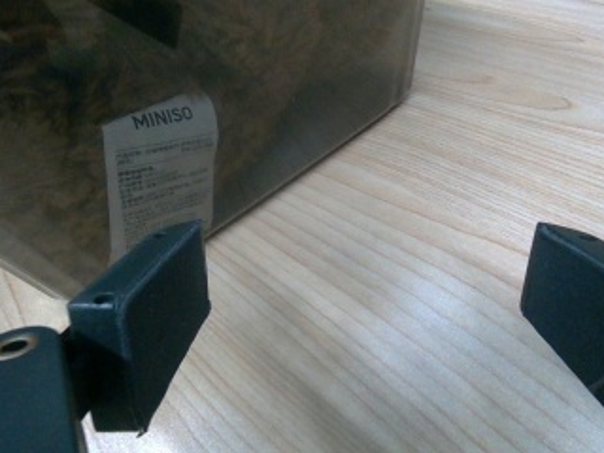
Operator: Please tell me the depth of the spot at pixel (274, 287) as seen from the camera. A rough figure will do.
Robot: Looks like 6 in.
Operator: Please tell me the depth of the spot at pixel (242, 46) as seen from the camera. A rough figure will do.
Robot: Looks like 5 in.
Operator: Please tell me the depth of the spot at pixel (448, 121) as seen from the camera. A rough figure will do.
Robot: Looks like 8 in.
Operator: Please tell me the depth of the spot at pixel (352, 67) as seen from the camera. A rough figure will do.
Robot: Looks like 7 in.
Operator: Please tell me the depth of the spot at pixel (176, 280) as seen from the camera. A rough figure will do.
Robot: Looks like 3 in.
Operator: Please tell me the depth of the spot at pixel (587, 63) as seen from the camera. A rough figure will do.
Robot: Looks like 8 in.
